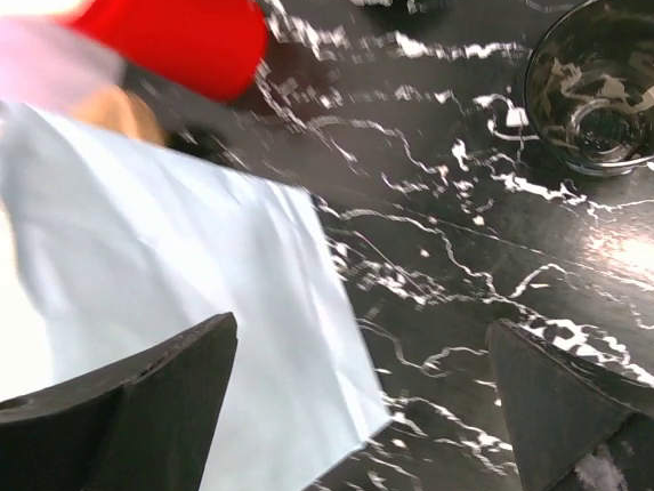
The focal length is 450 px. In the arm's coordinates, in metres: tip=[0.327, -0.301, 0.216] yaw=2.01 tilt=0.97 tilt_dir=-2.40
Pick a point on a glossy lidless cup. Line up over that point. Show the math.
Glossy lidless cup: pixel (626, 85)
Where the gripper would land: (470, 307)
Error right in the image: about 0.105 m
Error up in the image: about 0.153 m
Image right, in the arm's axes = (cos(yaw), sin(yaw)) = (cos(2.01), sin(2.01)) = (-0.425, 0.905)
Image up, in the arm's axes = (-sin(yaw), cos(yaw)) = (-0.905, -0.425)
Move = error right * image right + error up * image up = 0.105 * (-0.425, 0.905) + 0.153 * (-0.905, -0.425) = (-0.183, 0.030) m
Target = tip + move = (0.327, -0.301) + (-0.183, 0.030) = (0.144, -0.271) m
Distance to move = sqrt((-0.183)^2 + 0.030^2) = 0.185 m
Lined up before the move (within 0.02 m)? 0.185 >= 0.02, so no
